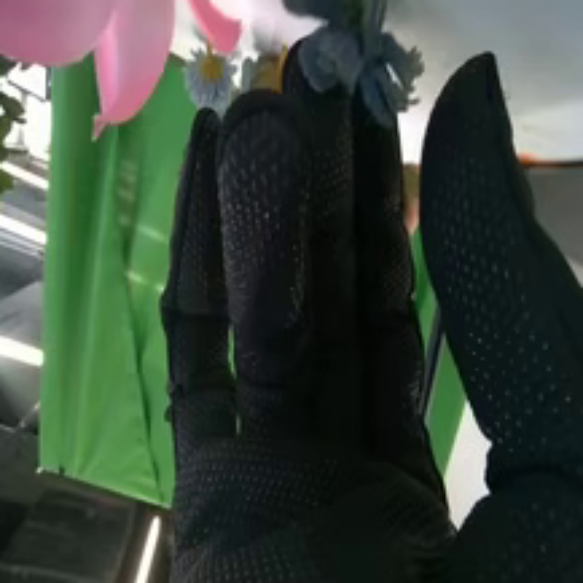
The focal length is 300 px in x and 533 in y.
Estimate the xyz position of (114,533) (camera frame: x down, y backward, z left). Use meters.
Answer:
(0.938, -2.104, 1.223)

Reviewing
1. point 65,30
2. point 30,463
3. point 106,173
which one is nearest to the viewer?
point 65,30

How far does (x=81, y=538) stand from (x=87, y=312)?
1.26 meters

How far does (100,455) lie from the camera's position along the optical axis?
130.5 cm

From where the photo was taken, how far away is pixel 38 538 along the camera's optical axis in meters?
1.89

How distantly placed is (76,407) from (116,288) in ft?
1.07

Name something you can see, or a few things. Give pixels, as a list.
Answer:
- pink petals [132,55]

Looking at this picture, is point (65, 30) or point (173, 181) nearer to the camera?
point (65, 30)

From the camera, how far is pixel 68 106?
1.07m

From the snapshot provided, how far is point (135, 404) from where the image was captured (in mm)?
1314

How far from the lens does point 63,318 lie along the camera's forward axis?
118.0 centimetres

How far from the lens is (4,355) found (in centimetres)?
226.8

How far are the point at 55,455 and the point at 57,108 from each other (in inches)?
30.82

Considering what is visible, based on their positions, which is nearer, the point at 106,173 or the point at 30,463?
the point at 106,173

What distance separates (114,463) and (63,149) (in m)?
0.75

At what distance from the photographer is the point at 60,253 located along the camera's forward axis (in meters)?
1.13

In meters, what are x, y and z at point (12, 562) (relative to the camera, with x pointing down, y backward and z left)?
(0.879, -1.777, 1.610)

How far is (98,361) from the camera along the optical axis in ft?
4.10
